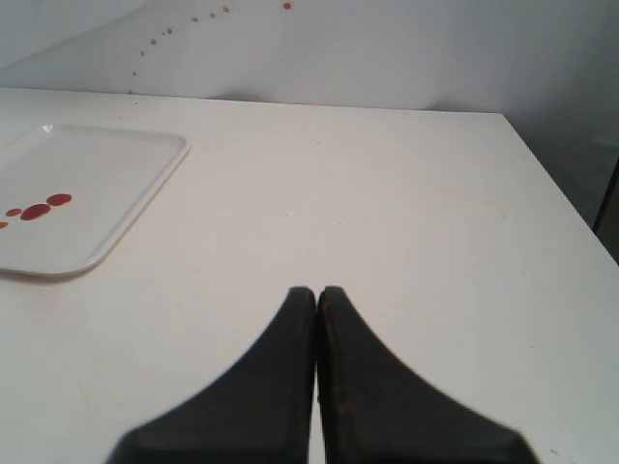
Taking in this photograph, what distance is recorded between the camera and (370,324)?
13.98 inches

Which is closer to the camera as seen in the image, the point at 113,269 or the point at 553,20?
the point at 113,269

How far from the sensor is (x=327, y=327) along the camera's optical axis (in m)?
0.09

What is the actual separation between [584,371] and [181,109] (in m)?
0.58

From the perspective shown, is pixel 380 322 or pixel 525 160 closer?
pixel 380 322

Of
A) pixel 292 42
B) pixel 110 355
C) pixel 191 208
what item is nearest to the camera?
pixel 110 355

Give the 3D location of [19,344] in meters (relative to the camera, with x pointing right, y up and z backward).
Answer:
(-0.197, -0.090, -0.327)

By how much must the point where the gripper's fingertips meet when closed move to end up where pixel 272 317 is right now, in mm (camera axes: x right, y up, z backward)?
(-30, -46, -241)

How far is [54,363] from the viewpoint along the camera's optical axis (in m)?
0.32

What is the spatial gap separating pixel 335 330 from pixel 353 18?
2.087 feet

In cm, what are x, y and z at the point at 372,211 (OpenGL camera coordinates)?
(6.5, 0.1, -48.3)

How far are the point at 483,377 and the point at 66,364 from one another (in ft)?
0.90

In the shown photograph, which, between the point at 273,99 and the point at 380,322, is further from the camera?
the point at 273,99

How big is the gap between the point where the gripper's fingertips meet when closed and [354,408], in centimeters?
5.7

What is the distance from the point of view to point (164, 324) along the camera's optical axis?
1.139 ft

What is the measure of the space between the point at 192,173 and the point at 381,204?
0.693 feet

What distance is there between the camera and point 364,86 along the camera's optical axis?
71.2cm

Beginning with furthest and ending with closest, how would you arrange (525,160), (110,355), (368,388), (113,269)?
(525,160) → (113,269) → (110,355) → (368,388)

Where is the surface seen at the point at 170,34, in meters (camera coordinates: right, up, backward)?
(-0.194, 0.251, -0.674)

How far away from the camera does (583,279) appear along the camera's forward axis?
40.7 centimetres

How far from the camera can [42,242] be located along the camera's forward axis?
0.42 metres

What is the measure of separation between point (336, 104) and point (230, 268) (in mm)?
406

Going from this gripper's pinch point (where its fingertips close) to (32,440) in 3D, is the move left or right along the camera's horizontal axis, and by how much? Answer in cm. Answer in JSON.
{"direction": "left", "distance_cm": 15.8}

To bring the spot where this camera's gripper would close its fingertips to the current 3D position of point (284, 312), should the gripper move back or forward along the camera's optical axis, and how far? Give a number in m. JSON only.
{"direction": "back", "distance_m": 0.020}

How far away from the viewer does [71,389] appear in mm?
301

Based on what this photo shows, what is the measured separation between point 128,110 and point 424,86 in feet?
1.41

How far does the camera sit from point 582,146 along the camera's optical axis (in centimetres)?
70.7
